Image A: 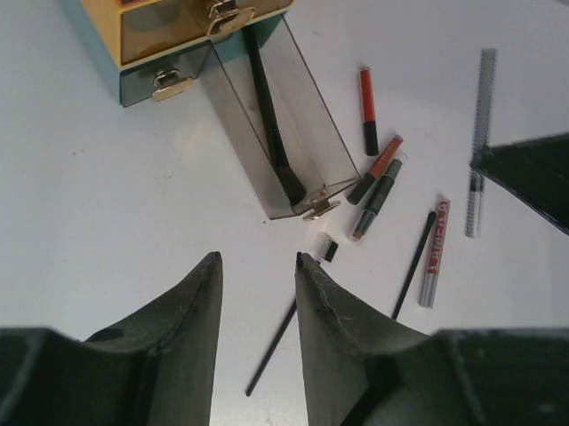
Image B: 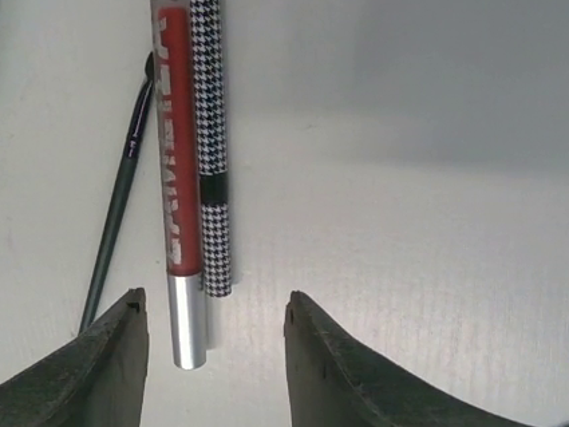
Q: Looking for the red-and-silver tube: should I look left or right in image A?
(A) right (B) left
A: A
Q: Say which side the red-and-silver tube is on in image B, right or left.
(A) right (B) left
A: B
